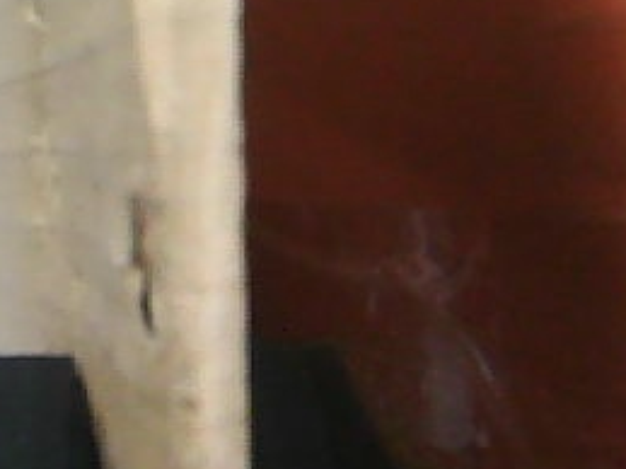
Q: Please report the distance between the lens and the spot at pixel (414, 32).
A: Its depth is about 0.161 m.
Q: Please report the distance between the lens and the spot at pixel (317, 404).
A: Its depth is about 0.093 m.
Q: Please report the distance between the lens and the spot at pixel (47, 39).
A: Its depth is about 0.100 m.
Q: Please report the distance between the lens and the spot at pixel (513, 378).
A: Its depth is about 0.161 m.
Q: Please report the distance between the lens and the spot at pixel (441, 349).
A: Its depth is about 0.177 m.
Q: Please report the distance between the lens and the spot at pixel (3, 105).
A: Its depth is about 0.127 m.
